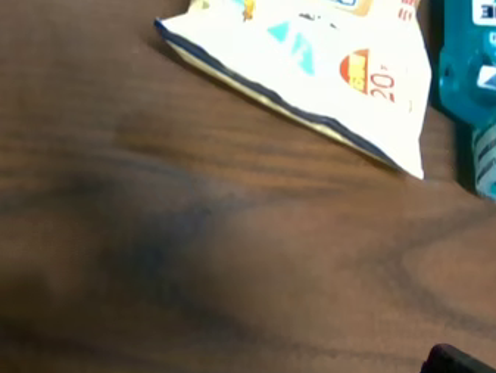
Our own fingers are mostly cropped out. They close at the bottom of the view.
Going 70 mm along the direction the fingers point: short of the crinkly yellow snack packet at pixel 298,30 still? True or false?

true

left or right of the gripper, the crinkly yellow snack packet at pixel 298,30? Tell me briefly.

Should be right.

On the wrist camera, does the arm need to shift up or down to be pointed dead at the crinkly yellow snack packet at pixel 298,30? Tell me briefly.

Direction: up.

